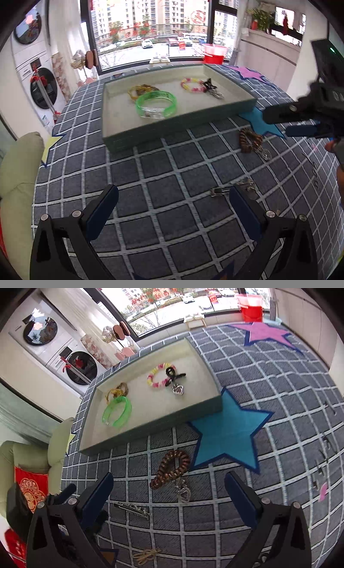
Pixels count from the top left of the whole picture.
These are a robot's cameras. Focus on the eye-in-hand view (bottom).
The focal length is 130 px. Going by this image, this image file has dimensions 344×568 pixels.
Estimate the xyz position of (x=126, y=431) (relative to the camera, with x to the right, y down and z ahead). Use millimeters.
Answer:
(-62, -5, 187)

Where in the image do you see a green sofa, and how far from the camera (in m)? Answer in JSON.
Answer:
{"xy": [58, 442], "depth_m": 0.572}

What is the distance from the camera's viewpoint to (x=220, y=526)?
0.115m

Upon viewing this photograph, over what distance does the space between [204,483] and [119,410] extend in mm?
223

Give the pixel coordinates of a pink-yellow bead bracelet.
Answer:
(158, 376)

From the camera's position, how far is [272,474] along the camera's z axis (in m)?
0.112

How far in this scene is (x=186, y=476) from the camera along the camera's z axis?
0.159 m

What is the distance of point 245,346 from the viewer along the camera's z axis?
20.0 cm

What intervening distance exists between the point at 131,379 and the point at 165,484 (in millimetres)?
261

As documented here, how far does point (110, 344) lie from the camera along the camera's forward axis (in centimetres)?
139.1

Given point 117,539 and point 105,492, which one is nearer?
point 105,492

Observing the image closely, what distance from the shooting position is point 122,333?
3.983 feet

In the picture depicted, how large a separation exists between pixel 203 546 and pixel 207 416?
17.2 centimetres

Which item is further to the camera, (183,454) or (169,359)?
(169,359)

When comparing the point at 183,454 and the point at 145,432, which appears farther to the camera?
the point at 145,432

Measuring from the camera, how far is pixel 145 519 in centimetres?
15.5

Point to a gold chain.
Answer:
(116, 391)

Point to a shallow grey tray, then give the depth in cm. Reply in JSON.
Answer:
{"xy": [150, 425], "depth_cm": 18.2}

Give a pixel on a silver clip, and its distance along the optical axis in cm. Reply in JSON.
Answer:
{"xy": [132, 508], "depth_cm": 16.4}

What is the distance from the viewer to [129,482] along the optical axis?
19.0 centimetres

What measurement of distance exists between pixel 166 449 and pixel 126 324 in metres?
2.038

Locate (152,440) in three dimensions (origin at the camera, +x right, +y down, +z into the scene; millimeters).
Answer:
(-25, 8, 204)

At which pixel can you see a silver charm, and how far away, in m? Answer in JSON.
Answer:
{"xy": [178, 390], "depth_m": 0.214}
